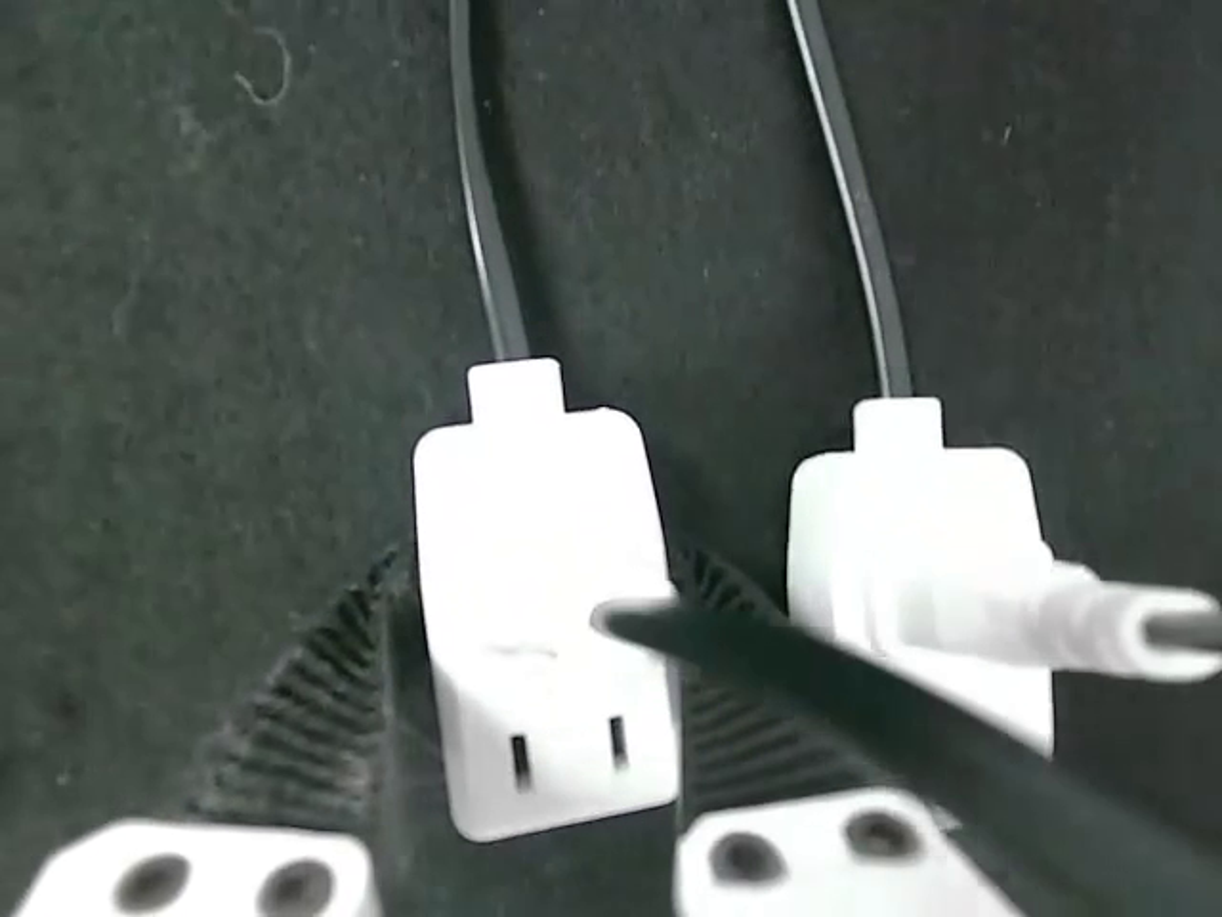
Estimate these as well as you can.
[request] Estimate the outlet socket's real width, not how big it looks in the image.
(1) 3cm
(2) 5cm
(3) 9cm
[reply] 1
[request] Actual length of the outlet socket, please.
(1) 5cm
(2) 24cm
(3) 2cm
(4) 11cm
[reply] 1
